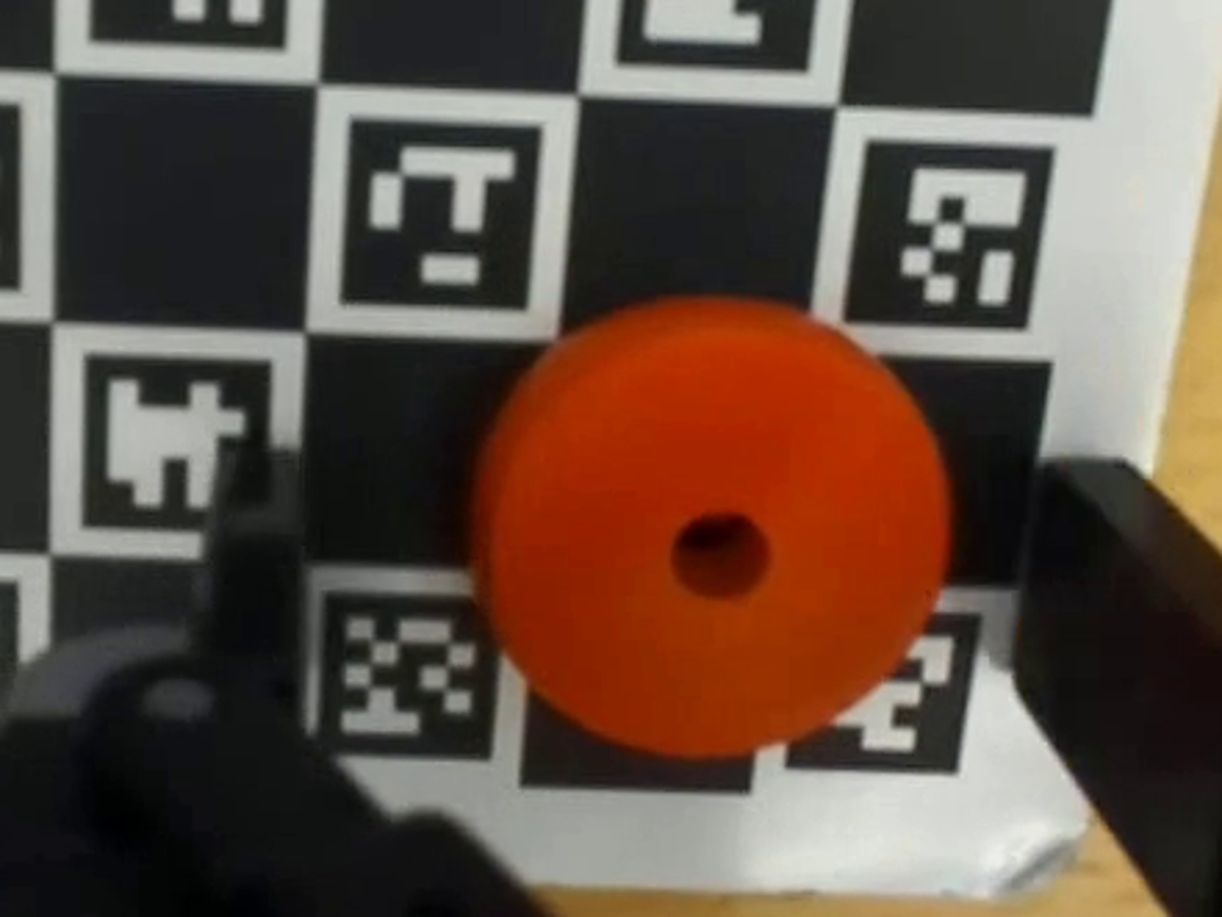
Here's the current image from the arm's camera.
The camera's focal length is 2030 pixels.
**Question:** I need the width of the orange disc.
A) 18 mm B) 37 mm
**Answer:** B

